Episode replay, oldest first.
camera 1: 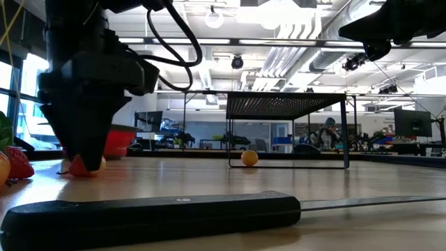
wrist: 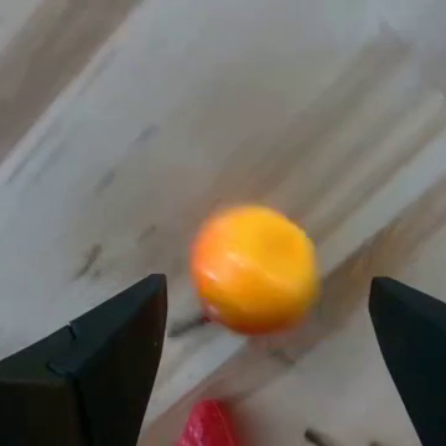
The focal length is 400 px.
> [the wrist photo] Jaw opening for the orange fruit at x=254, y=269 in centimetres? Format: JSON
{"value_cm": 3.1}
